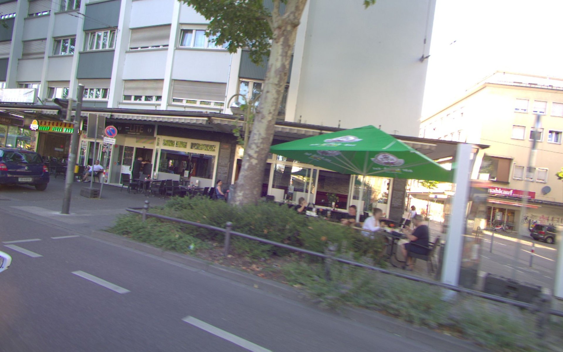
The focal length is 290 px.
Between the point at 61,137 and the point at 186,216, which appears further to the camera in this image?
the point at 61,137

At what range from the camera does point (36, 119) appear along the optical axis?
62.7 feet

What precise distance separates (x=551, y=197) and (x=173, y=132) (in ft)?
130

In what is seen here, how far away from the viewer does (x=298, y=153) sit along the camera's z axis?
8.35 m

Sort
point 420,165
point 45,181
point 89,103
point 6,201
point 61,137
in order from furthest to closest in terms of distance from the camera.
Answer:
point 61,137, point 89,103, point 45,181, point 6,201, point 420,165

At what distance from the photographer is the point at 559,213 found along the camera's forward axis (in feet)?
105

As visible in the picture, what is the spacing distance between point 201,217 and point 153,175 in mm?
10412

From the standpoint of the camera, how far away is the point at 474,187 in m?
4.54

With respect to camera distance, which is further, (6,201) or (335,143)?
(6,201)

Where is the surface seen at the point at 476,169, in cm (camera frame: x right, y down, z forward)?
(308, -22, 459)

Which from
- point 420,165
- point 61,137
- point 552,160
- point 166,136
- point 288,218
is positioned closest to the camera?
point 288,218

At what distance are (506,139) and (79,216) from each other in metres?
39.9

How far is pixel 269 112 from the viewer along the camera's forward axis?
7.14 metres

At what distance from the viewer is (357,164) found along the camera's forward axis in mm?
8944

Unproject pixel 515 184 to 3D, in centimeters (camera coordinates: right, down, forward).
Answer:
(2609, 8, 3239)

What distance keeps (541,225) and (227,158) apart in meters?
36.5

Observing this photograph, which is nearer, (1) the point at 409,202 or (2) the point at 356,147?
(2) the point at 356,147

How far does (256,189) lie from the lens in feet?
23.5

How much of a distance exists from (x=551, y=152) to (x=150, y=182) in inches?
1593

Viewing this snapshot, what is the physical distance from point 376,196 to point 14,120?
76.2ft

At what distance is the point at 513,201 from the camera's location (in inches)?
1226

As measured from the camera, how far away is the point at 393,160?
27.8 feet

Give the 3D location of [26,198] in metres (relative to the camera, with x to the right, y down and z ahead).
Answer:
(-8.41, 0.47, 9.51)
